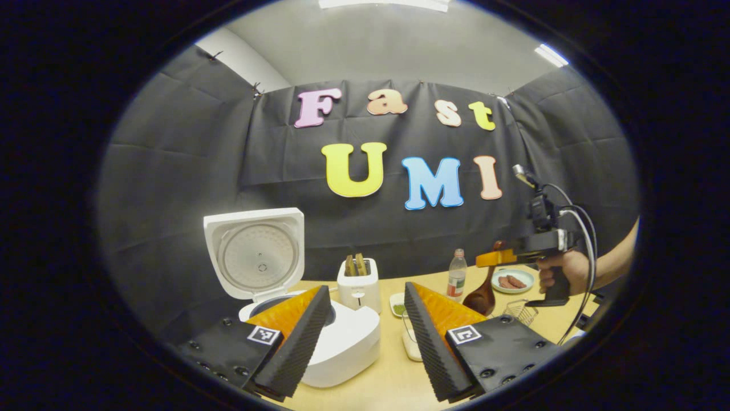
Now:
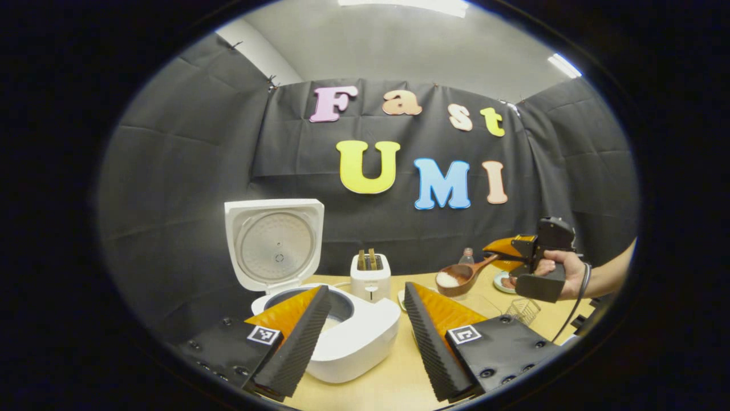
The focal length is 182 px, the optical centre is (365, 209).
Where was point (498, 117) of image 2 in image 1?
[488, 111]
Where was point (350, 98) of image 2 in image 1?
[334, 101]
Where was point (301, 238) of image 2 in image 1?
[283, 248]
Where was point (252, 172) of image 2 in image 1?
[241, 182]
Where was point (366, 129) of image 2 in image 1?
[352, 132]
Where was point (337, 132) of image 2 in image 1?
[323, 136]
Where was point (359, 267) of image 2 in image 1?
[346, 273]
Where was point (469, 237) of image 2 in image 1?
[464, 236]
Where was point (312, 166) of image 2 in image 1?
[299, 172]
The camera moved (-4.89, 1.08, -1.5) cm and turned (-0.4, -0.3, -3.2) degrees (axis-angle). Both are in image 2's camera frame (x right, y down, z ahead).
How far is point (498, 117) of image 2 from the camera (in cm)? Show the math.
Match in image 1: (488, 111)
Lens distortion: too large to triangulate
Depth by eye ≈ 83.7 cm
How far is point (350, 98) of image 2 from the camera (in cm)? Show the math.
Match in image 1: (334, 101)
Lens distortion: too large to triangulate
Depth by eye ≈ 86.9 cm
